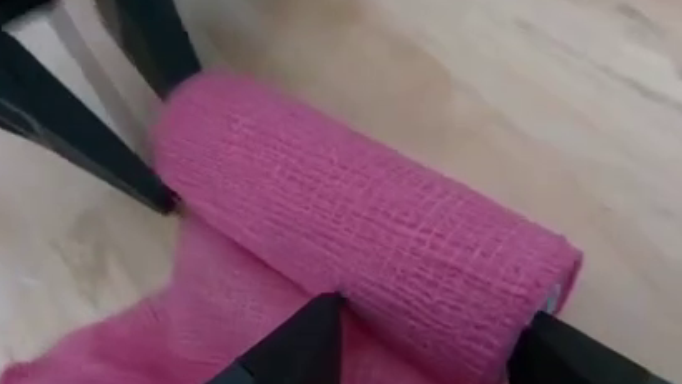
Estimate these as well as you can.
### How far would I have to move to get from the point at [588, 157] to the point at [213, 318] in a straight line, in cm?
It comes to 10 centimeters.

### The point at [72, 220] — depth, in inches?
That's 7 inches.

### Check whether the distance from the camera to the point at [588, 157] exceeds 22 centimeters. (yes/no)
No.

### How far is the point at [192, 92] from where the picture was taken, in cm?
About 14 centimeters from the camera.

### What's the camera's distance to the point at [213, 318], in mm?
141 millimeters from the camera.

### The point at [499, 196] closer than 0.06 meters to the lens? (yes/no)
No.

